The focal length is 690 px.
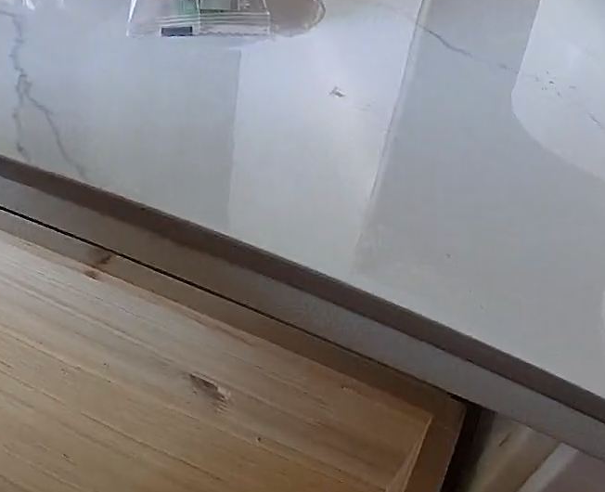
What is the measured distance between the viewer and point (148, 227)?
167 millimetres

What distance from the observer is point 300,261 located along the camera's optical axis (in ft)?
0.55

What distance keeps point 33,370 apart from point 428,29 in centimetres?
23.4

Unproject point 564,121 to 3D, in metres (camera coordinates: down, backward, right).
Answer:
(-0.055, -0.272, 0.108)

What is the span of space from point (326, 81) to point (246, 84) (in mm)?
30

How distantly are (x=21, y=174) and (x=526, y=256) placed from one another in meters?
0.14

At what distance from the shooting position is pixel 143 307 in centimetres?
26.6

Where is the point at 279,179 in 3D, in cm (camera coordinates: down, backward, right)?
(-1.8, -18.8, -0.6)

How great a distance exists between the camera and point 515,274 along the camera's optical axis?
18.8 cm

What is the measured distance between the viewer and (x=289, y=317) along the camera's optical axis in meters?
0.16

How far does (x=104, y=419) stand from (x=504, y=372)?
191 mm

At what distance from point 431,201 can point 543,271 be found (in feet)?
0.12

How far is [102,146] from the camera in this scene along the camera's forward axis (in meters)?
0.18

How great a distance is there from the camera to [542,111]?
27.1cm

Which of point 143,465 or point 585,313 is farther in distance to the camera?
point 143,465

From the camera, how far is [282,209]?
0.18 m

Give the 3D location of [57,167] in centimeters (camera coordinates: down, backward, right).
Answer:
(-2.2, -17.1, -6.2)

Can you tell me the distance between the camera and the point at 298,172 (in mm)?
193

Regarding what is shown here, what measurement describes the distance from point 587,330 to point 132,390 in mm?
196

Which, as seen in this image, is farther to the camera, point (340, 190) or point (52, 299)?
point (52, 299)
